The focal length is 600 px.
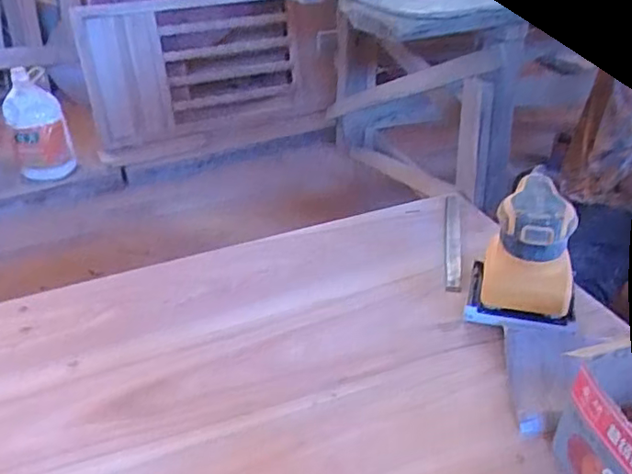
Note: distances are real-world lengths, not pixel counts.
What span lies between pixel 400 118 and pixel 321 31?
35.9 centimetres

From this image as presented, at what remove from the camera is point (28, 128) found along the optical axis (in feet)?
6.527

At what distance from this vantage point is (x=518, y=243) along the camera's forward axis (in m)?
0.607

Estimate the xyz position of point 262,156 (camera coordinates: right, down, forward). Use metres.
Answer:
(-0.201, -0.300, 2.244)

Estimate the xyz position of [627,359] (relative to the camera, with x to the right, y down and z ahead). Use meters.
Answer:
(0.242, 0.095, 0.466)

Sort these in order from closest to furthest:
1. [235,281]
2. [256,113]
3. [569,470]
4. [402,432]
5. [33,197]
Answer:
[569,470]
[402,432]
[235,281]
[33,197]
[256,113]

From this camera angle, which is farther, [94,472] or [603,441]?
[94,472]

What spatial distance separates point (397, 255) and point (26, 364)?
1.466 feet

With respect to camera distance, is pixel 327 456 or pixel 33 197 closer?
pixel 327 456

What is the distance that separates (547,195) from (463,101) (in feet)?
2.315

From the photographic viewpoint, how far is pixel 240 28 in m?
2.318

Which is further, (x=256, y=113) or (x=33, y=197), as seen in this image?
(x=256, y=113)

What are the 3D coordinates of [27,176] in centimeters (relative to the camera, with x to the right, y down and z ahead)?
(-104.9, -21.9, 218.2)

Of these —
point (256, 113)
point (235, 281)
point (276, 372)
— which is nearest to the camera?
point (276, 372)

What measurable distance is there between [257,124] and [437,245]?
5.535ft

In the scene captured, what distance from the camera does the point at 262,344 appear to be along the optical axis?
0.644 m

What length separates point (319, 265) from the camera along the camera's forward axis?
76.8cm

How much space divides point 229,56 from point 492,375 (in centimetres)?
207.4

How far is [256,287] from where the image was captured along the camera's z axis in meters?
0.732

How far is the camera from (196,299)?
2.349ft

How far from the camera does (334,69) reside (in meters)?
1.895

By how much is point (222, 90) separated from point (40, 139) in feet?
2.412

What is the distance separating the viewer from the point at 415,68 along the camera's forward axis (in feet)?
4.756
